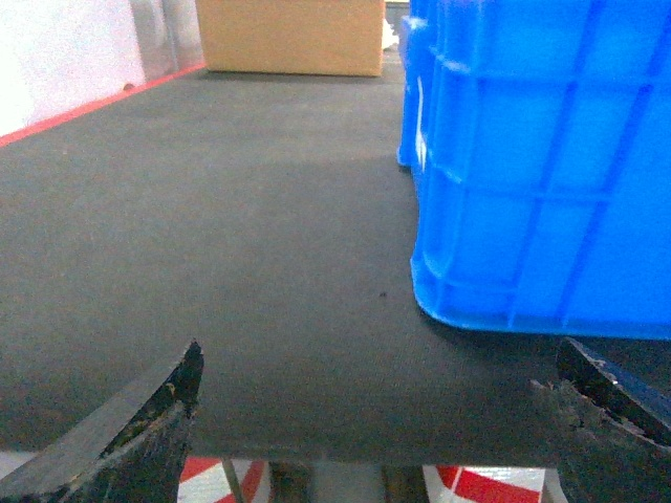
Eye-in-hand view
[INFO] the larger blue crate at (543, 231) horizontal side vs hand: right
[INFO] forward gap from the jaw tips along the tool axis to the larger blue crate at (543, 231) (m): 0.109
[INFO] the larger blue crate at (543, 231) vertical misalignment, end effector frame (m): 0.023 down
